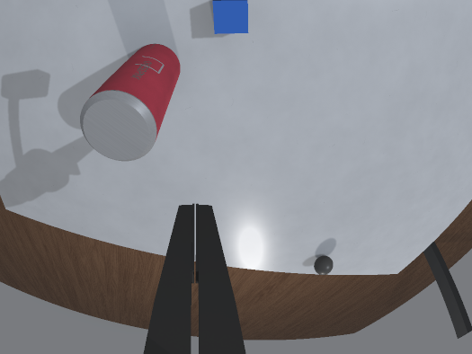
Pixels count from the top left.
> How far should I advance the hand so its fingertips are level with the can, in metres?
about 0.048 metres
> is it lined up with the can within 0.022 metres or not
nope
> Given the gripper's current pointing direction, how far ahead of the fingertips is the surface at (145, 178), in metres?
about 0.180 metres
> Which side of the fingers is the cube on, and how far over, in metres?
0.030 metres right
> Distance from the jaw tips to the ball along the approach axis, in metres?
about 0.128 metres
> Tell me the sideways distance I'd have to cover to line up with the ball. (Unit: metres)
0.238 metres right
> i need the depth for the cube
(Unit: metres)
about 0.209 metres
